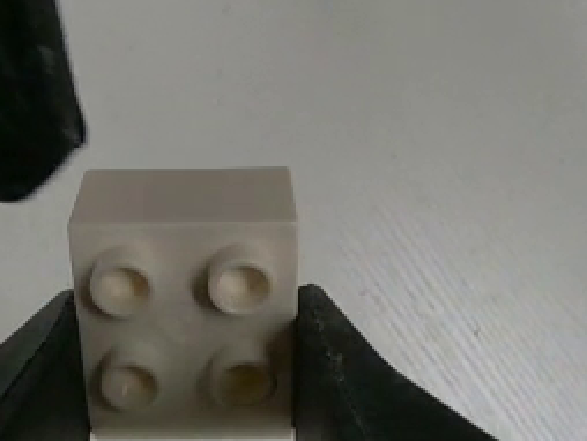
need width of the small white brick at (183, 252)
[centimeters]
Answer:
3.0
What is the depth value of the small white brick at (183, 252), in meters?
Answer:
0.124
